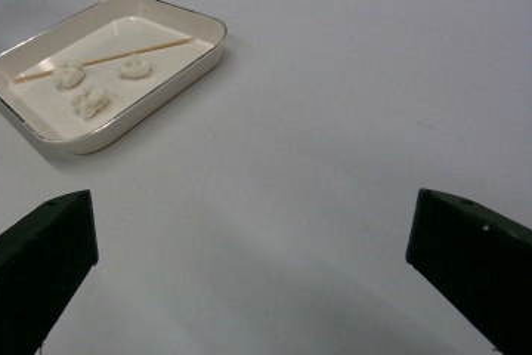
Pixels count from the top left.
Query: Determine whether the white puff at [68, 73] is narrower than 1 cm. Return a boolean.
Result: False
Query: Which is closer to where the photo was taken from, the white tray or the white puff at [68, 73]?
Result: The white puff
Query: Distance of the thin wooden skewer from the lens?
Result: Approximately 25.9 cm
